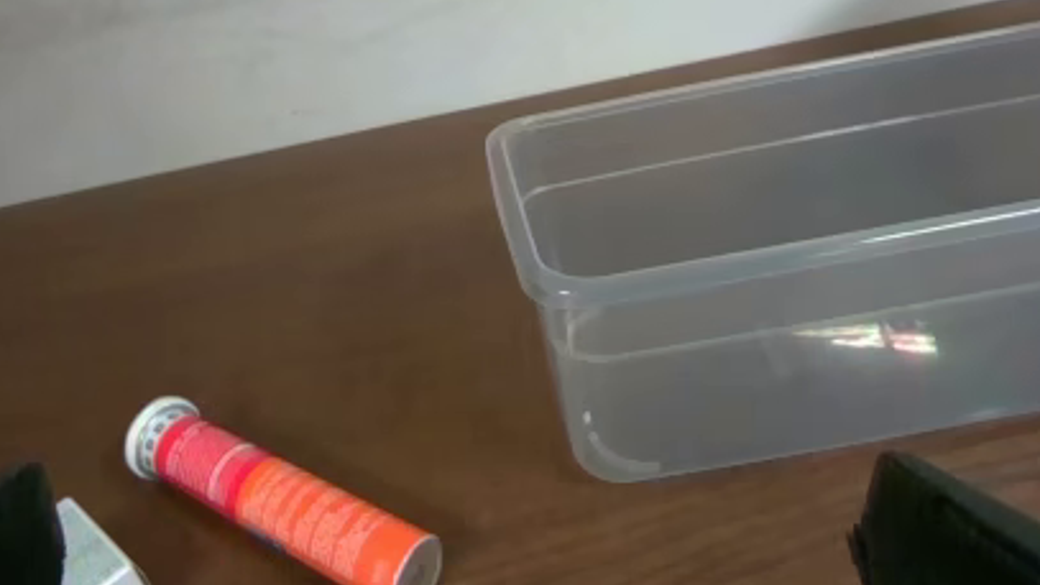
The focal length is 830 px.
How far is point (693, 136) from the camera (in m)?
0.338
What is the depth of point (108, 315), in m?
0.459
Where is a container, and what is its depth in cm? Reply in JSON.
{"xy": [928, 236], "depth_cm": 24.6}
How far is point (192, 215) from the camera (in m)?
0.550
